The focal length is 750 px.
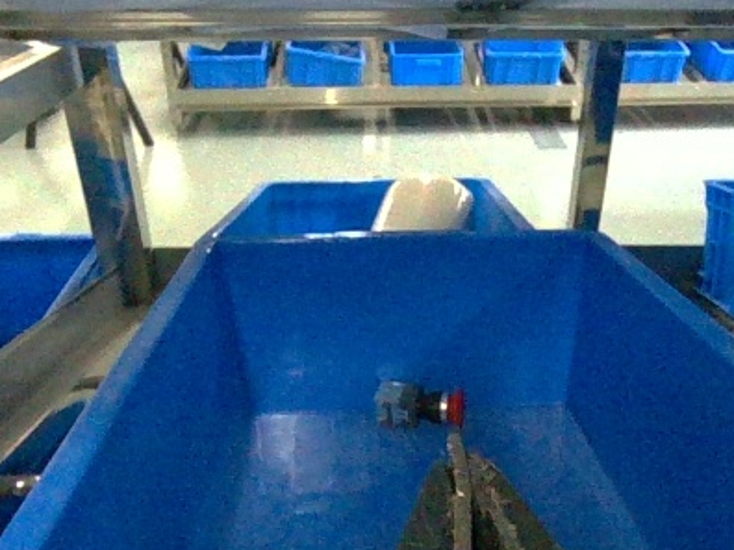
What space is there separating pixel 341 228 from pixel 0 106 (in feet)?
1.507

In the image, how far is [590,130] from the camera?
979 millimetres

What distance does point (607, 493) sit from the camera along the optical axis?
0.561 metres

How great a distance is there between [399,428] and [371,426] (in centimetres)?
2.5

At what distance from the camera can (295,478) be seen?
59.9 cm

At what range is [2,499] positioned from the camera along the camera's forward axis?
26.35 inches

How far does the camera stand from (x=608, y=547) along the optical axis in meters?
0.508

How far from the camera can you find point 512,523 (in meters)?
0.082

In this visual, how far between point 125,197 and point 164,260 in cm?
11.4

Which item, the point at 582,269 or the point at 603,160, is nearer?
the point at 582,269

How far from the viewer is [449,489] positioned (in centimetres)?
9.0

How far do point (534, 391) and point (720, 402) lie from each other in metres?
0.294

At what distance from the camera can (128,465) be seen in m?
0.367

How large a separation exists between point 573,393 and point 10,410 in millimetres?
545

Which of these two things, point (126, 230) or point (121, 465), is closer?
point (121, 465)

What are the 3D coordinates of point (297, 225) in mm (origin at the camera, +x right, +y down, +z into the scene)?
(-98, -71, 1082)

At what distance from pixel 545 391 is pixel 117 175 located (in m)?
0.646

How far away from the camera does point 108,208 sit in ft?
3.488

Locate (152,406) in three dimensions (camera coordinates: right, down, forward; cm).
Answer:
(-12.0, 7.4, 42.1)

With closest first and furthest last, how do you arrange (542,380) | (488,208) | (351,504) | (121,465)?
(121,465), (351,504), (542,380), (488,208)

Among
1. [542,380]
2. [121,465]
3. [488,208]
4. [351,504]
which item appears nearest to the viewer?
[121,465]

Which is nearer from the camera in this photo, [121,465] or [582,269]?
[121,465]

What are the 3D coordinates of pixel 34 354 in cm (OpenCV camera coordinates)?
(-35.6, 8.6, 80.9)
